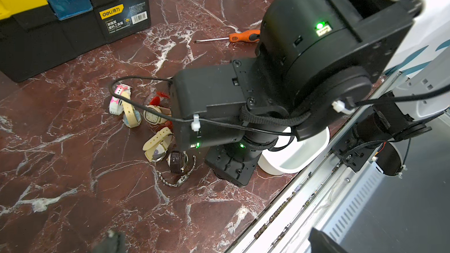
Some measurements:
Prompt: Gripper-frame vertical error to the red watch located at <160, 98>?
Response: down 47 mm

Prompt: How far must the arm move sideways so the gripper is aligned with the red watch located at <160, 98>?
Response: left 126 mm

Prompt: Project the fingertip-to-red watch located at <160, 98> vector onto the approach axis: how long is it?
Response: approx. 359 mm

